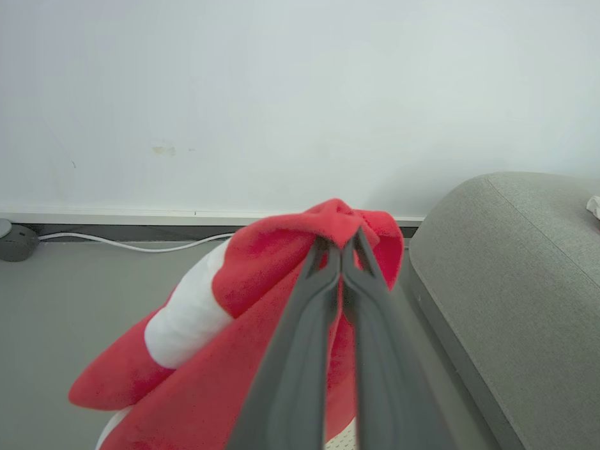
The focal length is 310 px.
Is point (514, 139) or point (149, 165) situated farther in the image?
point (514, 139)

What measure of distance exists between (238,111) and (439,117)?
34.1cm

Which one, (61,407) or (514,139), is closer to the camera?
(61,407)

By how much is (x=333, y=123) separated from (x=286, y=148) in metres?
0.084

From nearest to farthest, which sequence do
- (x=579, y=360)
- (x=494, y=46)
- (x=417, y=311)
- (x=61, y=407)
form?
1. (x=579, y=360)
2. (x=61, y=407)
3. (x=494, y=46)
4. (x=417, y=311)

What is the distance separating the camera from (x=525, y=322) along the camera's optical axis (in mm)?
353

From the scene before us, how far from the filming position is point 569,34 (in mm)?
448

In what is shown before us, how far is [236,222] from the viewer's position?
57.2 centimetres

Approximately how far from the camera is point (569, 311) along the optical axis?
313 mm

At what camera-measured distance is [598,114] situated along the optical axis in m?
0.589

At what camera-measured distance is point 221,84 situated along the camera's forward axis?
405 mm

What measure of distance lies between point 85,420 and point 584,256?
0.594m

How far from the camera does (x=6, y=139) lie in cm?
38.9

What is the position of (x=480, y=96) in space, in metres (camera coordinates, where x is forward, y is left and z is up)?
(0.505, -0.314, 0.223)

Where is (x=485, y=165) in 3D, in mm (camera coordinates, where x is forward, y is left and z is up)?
(632, -400, 128)

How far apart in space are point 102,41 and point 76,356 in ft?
1.210

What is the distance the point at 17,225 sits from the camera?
0.455 m

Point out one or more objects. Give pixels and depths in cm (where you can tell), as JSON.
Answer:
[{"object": "seat", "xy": [560, 314], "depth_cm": 31.9}, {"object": "white cable", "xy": [153, 250]}]
